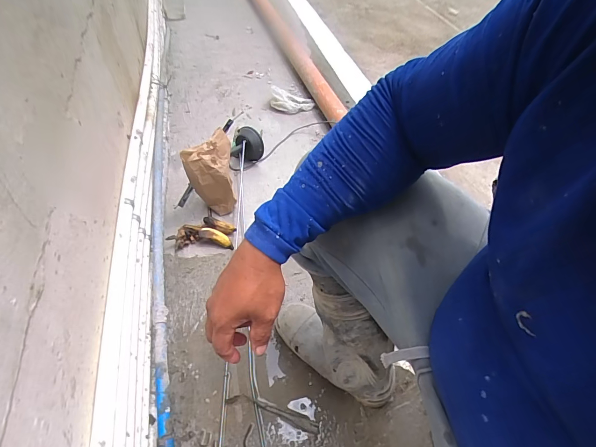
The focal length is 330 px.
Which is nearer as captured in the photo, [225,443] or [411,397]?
[225,443]

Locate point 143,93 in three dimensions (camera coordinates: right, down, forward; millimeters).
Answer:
(-431, -362, 911)

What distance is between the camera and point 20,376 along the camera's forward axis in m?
0.302

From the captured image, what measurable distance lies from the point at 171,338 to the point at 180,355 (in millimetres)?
45

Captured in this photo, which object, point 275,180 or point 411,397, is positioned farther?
point 275,180

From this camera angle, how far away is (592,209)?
182 mm

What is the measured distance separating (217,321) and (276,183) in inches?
29.98

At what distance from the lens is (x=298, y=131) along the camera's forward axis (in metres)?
1.277

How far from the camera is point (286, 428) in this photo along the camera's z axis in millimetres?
649

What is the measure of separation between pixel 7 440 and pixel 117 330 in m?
0.235

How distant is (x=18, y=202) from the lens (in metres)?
0.330

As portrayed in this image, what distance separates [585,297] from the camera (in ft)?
0.609

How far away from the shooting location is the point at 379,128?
34.6 centimetres

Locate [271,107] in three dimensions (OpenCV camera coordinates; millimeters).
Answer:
(-106, -469, 1326)

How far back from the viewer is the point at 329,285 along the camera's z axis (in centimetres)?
52.4

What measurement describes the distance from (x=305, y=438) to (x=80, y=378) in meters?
0.433

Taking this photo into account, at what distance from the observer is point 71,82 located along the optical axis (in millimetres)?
492

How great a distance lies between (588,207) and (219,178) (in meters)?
0.794

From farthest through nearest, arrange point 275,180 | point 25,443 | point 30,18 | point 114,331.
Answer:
1. point 275,180
2. point 114,331
3. point 30,18
4. point 25,443

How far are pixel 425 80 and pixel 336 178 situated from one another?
0.129m

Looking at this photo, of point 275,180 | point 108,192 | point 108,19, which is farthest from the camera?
point 275,180

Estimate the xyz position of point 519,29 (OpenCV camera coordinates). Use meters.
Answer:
(0.150, -0.131, 0.221)

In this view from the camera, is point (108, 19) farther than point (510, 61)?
Yes
